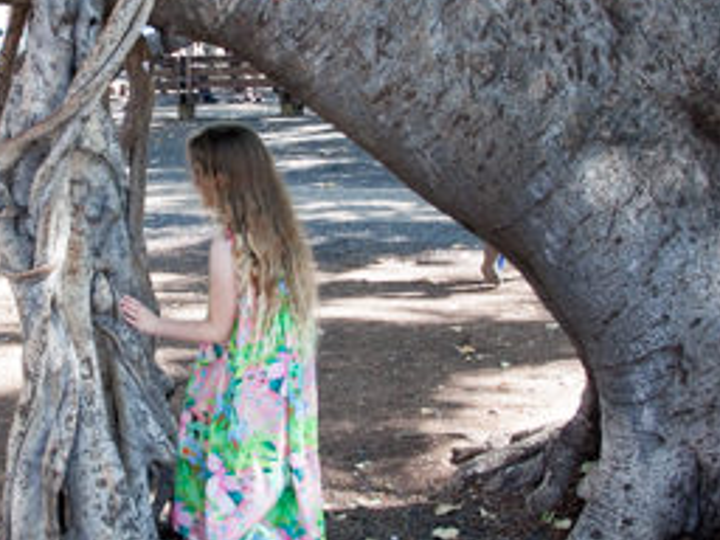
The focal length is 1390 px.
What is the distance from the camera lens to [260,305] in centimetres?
365

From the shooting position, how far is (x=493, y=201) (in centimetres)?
392

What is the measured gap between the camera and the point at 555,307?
4147mm

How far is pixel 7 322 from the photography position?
24.7 ft

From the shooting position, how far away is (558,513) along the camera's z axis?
4.45 meters

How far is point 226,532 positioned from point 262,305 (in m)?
0.60

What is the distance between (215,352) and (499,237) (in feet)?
3.00

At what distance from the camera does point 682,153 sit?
4.01 meters

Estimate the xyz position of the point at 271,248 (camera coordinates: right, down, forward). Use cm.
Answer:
(-23, -5, 363)

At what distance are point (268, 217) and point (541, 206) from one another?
0.79 meters

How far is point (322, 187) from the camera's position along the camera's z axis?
43.4 feet

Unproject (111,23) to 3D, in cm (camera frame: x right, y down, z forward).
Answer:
(-56, -56, 308)

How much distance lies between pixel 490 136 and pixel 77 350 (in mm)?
1294

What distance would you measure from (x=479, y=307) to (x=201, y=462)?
424cm

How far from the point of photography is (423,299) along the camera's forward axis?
8.10 metres

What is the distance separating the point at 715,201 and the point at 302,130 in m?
14.8

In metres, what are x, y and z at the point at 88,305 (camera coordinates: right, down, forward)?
(-0.64, 0.09, 3.23)

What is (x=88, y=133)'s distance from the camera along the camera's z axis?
10.3ft
